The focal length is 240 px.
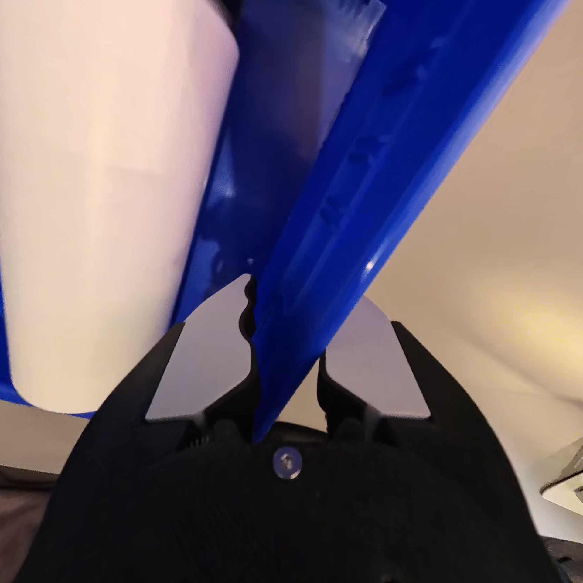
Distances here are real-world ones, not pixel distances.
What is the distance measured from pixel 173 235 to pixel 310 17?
11.9 centimetres

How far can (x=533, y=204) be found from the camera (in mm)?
159

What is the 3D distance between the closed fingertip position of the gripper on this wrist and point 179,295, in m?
0.089

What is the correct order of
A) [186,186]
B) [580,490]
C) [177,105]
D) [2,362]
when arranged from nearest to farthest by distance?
[177,105], [186,186], [2,362], [580,490]

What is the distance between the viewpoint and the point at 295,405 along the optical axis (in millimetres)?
249

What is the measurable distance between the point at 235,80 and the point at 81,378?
0.175 meters

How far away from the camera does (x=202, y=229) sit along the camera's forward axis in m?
0.158

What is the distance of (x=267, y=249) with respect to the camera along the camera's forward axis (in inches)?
6.50

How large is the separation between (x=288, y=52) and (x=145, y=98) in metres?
0.078

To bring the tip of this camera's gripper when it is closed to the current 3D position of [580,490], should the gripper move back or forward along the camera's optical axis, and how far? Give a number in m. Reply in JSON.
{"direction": "forward", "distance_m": 0.264}

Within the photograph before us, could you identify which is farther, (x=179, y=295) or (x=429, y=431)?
(x=179, y=295)

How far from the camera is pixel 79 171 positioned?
86mm

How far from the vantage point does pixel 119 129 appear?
83 mm

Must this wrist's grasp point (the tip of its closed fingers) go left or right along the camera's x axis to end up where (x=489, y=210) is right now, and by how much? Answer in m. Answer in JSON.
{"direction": "right", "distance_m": 0.131}

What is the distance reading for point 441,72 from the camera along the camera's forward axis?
64 mm

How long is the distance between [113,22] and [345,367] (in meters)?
0.121

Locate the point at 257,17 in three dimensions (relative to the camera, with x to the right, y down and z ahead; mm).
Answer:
(-15, -125, 112)

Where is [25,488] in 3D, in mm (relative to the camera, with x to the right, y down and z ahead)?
(-361, 267, 332)

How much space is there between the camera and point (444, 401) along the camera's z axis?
0.217 feet

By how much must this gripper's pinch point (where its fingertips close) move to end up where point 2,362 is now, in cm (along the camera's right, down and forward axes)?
(-20.3, 5.6, 2.8)

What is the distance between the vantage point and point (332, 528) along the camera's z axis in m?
0.042

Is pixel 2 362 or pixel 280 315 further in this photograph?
pixel 2 362

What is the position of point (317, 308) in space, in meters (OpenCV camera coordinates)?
(0.009, 0.006, 0.087)

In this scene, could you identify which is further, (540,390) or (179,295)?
(540,390)

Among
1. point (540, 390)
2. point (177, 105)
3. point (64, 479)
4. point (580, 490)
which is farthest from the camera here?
point (580, 490)

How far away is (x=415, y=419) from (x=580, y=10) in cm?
20.4

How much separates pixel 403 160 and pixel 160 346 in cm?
9.5
